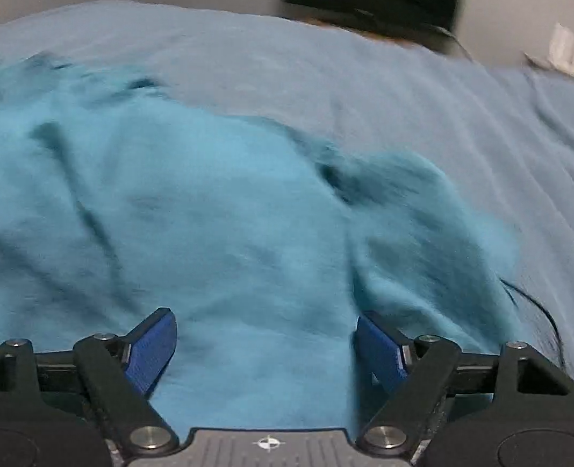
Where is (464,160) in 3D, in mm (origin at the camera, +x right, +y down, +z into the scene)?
(160, -65, 332)

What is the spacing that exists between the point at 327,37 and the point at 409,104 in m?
0.302

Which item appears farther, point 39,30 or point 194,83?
point 39,30

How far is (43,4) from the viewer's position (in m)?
1.545

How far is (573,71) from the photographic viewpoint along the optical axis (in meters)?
1.128

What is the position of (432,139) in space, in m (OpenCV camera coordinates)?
(0.139, -0.088, 0.357)

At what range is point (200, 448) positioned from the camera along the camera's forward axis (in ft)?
0.180

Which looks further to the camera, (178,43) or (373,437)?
(178,43)

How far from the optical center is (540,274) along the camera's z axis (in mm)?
208

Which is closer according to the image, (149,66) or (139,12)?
(149,66)

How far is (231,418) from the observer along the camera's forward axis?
13.6cm

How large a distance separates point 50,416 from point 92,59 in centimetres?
53.1

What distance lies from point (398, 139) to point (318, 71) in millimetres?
189

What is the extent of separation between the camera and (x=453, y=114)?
0.418 metres

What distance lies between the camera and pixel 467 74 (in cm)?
56.6

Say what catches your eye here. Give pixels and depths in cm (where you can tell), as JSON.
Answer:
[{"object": "bedspread", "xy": [508, 151], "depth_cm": 35.9}, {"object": "garment", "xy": [137, 216]}]

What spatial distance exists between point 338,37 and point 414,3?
96.7cm

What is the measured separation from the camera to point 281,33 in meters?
0.628
